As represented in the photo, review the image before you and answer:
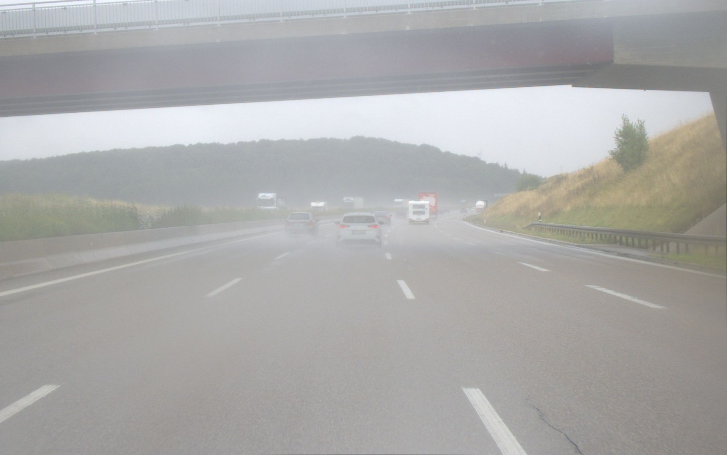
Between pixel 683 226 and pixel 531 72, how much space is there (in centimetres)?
1281

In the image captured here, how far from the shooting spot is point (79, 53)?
47.5 meters

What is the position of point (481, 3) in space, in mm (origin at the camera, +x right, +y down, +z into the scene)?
(4123, -7438, 44462)

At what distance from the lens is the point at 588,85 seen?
54.5 m

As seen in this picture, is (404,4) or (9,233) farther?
(404,4)

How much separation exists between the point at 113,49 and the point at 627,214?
127 ft

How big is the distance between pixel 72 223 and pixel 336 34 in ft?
48.3

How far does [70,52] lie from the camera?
46857mm

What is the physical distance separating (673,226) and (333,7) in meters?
22.4

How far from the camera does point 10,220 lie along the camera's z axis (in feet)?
97.3

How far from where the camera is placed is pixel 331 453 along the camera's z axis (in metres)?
8.18

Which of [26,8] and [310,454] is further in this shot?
[26,8]

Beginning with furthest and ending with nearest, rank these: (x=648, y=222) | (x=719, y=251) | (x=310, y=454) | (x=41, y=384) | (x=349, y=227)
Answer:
(x=648, y=222) > (x=349, y=227) > (x=719, y=251) > (x=41, y=384) > (x=310, y=454)

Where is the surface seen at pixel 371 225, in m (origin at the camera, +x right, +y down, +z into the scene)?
(0.38, 0.11, 49.16)

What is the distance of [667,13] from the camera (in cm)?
4339

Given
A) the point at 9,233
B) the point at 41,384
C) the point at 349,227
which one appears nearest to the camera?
the point at 41,384

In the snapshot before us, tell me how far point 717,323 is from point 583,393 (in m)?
7.33

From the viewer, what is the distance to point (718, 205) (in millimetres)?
56618

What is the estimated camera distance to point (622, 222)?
73.5 m

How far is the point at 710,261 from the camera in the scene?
38.0m

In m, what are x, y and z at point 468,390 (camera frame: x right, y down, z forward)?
(0.92, 1.42, 11.05)

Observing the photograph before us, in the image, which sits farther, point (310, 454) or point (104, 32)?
point (104, 32)

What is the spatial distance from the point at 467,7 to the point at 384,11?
295 cm
